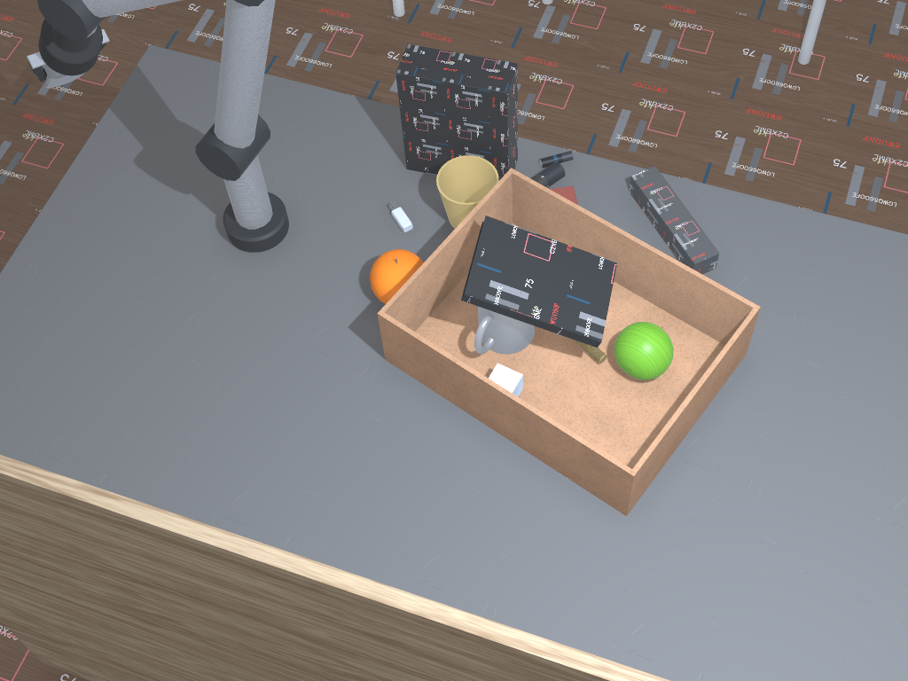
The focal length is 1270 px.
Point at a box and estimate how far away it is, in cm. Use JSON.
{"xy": [457, 108], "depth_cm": 179.5}
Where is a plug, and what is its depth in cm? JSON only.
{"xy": [400, 217], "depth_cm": 188.4}
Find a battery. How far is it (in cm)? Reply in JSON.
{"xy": [550, 175], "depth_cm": 189.9}
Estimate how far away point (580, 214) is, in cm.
174.8
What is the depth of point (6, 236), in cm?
292.2
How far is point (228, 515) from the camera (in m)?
1.658
